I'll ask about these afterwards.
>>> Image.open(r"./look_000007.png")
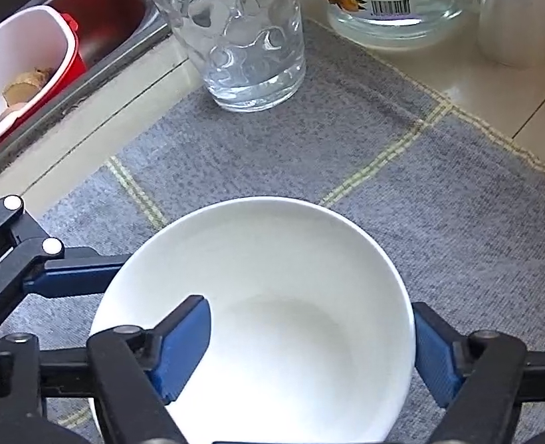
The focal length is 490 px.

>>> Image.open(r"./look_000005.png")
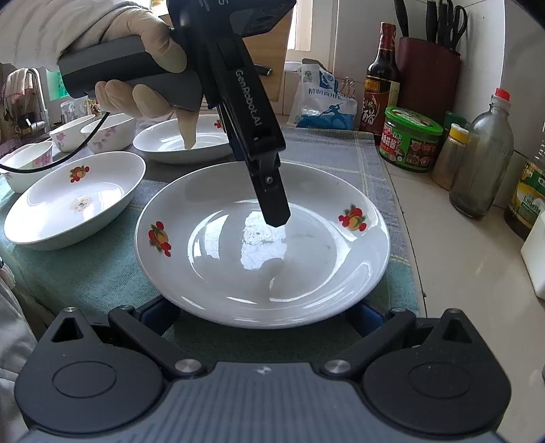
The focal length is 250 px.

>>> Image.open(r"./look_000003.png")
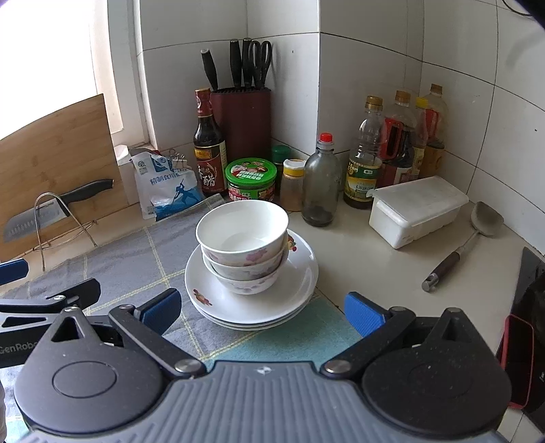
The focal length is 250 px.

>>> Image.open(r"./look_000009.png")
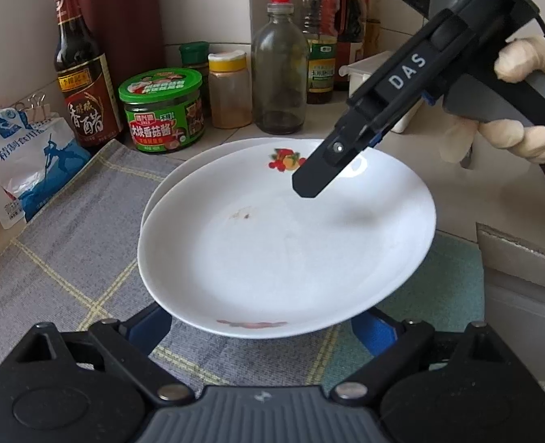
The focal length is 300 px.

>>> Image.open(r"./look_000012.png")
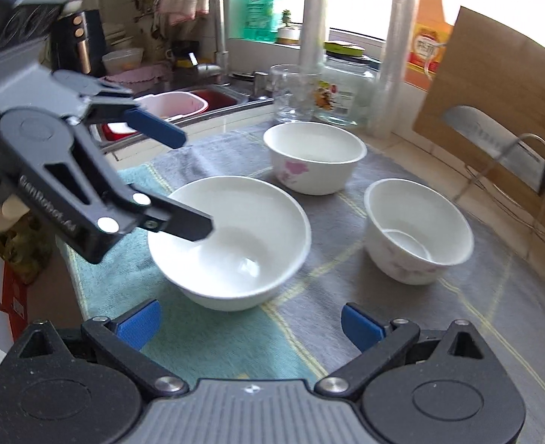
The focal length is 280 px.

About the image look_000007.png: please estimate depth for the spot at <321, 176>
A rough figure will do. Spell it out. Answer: Ten inches
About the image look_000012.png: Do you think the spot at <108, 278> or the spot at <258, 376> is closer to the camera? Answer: The spot at <258, 376>
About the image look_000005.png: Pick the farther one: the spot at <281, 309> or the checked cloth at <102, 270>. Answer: The checked cloth at <102, 270>
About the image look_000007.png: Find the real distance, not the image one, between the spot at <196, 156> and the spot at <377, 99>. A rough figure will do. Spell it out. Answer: Four inches
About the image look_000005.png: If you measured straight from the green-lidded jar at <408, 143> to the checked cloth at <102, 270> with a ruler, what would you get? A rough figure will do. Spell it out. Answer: Sixteen inches
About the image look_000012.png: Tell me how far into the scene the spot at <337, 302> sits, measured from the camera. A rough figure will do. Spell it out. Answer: Eight inches
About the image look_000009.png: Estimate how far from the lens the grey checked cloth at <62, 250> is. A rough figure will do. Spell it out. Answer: Nine inches
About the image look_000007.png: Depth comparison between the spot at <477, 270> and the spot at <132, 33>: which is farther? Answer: The spot at <132, 33>
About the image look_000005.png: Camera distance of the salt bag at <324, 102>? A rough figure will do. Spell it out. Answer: Seventeen inches
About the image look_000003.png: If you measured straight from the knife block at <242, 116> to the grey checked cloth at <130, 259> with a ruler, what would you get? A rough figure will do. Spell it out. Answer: Fourteen inches
